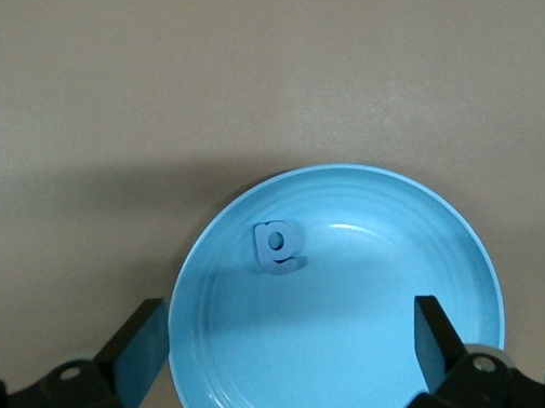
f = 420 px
### Which vertical way does the arm shift, in its camera's picture, to aim straight at the blue plate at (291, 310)?
down

### How far ahead, along the approach direction, is the blue plate from the gripper fingers? Answer in millimetres.
91 millimetres

### How far to the left or right of where the gripper is pointing is the blue plate? Answer in millimetres.
6 millimetres left

